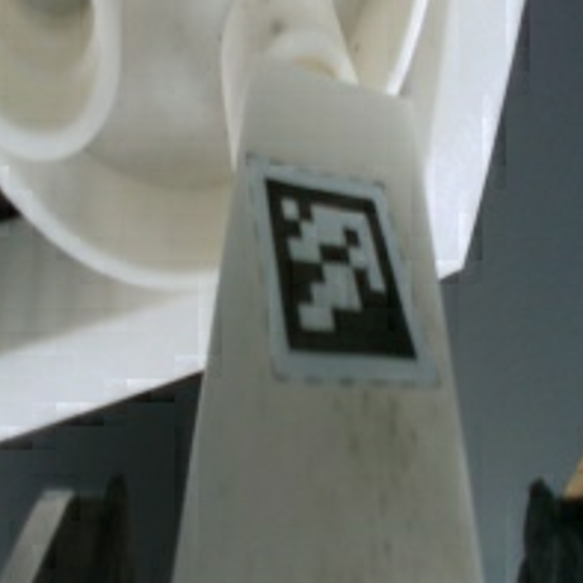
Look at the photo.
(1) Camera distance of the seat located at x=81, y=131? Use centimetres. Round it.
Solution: Roughly 10cm.
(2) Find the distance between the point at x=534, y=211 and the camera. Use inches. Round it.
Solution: 8in from the camera.
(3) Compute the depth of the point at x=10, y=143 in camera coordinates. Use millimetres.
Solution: I'd estimate 97mm.
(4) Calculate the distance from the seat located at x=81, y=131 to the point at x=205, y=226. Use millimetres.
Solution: Estimated: 37mm.
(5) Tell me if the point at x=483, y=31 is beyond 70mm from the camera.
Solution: yes
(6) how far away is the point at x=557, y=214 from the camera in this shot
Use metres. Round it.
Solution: 0.20m or so.
